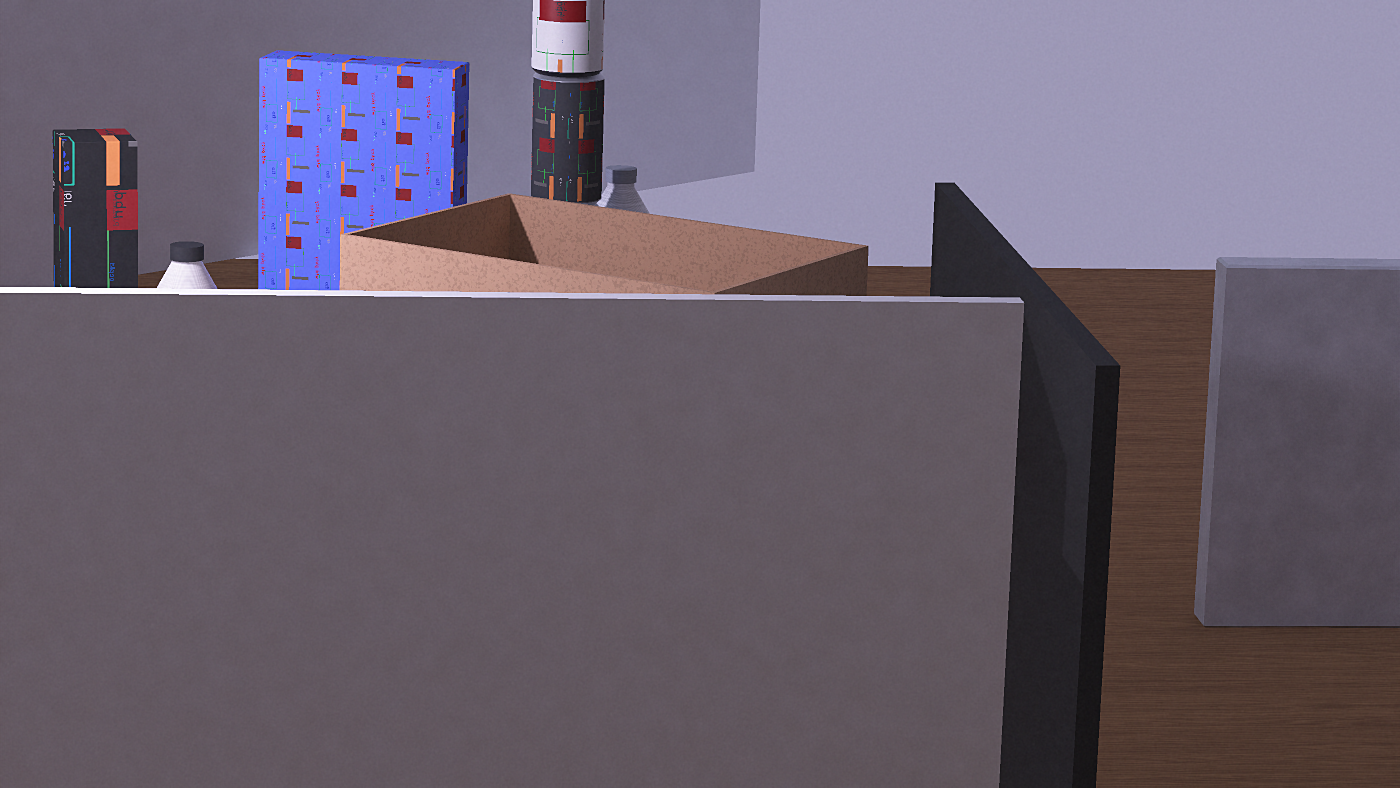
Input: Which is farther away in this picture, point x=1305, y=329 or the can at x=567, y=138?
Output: point x=1305, y=329
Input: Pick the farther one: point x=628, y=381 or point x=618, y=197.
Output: point x=618, y=197
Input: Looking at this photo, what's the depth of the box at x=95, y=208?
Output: 3.50 m
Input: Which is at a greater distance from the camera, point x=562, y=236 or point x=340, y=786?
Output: point x=562, y=236
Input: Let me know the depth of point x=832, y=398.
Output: 3.00 m
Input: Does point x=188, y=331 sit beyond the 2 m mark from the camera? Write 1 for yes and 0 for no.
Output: 1
